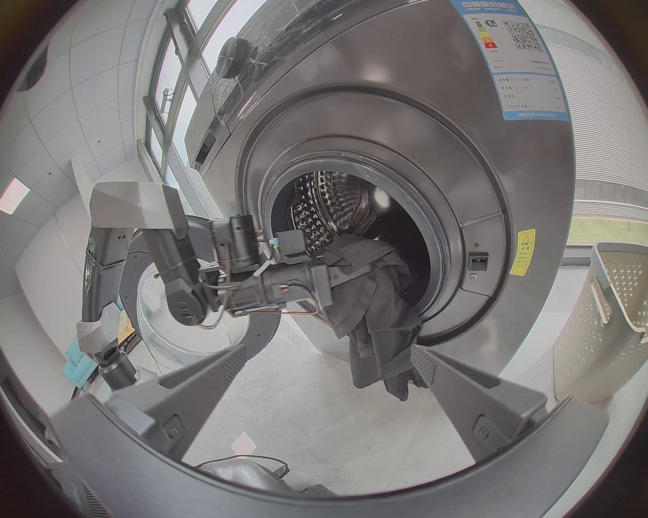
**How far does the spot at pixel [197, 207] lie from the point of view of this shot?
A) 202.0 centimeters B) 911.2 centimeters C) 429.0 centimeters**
A

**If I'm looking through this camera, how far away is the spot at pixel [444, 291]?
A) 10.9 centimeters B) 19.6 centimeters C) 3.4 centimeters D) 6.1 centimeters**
B

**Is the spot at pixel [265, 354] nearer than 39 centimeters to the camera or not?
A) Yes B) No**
B

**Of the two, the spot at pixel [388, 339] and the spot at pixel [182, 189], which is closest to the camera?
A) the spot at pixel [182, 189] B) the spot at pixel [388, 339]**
B

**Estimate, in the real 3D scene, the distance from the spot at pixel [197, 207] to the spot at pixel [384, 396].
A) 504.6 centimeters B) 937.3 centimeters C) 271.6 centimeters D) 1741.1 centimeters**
C

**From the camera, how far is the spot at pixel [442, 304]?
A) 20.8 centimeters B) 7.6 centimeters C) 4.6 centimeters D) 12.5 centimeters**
A

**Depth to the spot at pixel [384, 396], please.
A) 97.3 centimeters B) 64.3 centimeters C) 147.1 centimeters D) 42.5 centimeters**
D

